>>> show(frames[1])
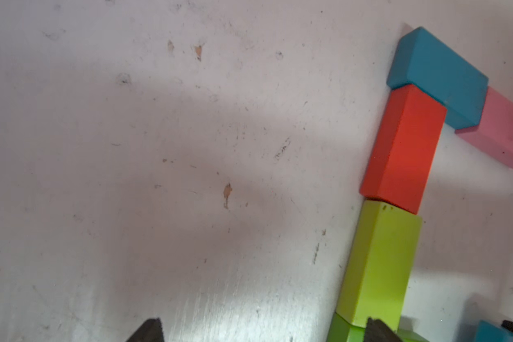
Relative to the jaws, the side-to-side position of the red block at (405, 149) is 8cm to the right.
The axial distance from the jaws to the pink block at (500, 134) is 10cm.
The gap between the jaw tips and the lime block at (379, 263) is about 8cm.
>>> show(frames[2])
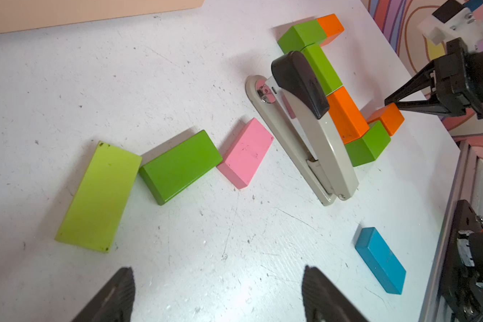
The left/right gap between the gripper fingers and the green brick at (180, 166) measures 3cm to the left.
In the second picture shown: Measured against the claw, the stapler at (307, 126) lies right.
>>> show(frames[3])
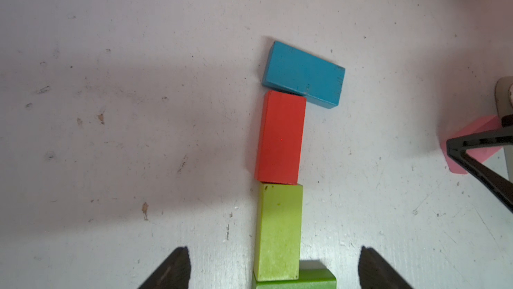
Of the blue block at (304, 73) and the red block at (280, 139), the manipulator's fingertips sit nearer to the red block.
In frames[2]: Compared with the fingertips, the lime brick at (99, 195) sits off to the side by 7cm to the left.
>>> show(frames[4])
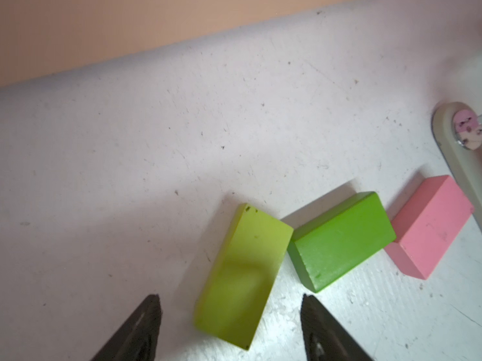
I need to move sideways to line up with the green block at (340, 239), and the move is 6cm to the right.
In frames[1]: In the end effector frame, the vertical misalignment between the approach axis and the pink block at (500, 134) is 4cm up.
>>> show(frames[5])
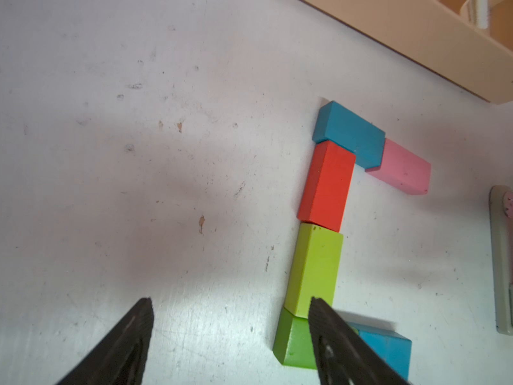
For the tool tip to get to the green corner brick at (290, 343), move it 4cm to the right, 6cm down and 2cm forward.
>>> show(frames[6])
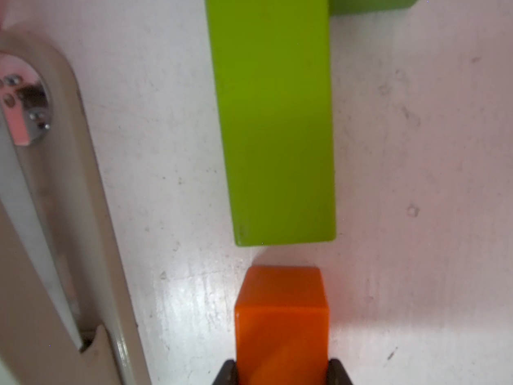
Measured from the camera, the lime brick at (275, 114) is 7cm away.
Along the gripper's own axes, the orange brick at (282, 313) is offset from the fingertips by 0cm to the left, 3cm up and 0cm back.
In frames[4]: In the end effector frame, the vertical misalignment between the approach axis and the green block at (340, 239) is 1cm up.
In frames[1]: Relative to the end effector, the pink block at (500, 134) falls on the right.
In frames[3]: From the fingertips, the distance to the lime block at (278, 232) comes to 6cm.
